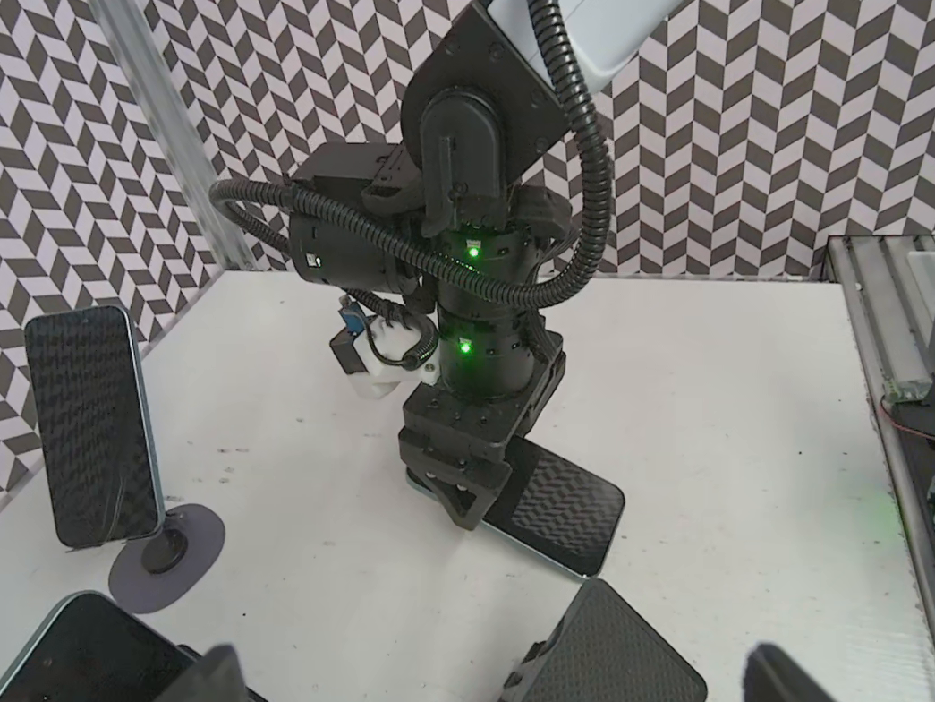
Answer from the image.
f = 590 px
Tell me the gap between the fingertips and the phone stand located at x=157, y=569. Tell me briefly. Around 444 mm, I'd say.
